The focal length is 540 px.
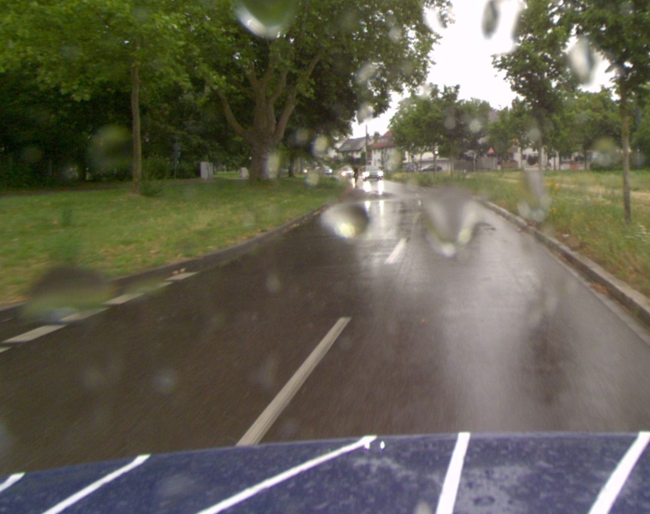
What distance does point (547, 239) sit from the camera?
386 inches

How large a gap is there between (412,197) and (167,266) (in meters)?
17.8

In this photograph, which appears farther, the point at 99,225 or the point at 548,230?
the point at 99,225

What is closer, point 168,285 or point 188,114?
point 168,285

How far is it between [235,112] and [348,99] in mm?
7206

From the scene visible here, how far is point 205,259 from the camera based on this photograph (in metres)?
10.7

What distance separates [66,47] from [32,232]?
704 centimetres

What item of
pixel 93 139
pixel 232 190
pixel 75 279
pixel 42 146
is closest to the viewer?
pixel 75 279

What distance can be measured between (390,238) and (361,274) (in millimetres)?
3899

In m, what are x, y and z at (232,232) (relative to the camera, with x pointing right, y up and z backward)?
(-1.97, 0.64, -13.79)

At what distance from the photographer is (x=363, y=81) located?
106ft

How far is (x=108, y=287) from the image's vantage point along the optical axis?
874 centimetres

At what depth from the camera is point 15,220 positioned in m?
14.2

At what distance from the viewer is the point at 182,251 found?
11447mm

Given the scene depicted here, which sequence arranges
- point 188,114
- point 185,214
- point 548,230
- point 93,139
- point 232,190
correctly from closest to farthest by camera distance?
1. point 548,230
2. point 185,214
3. point 232,190
4. point 93,139
5. point 188,114

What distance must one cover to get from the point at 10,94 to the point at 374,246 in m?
19.5

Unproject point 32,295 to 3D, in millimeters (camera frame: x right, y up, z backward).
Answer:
(-3556, -388, -8321)

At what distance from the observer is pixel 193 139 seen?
154ft

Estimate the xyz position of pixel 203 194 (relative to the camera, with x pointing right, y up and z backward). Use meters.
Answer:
(-4.30, 2.51, -22.28)

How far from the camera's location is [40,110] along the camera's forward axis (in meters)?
26.0

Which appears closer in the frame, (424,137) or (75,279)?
(75,279)

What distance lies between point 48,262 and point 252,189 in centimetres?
1600

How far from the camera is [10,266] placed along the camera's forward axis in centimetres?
971
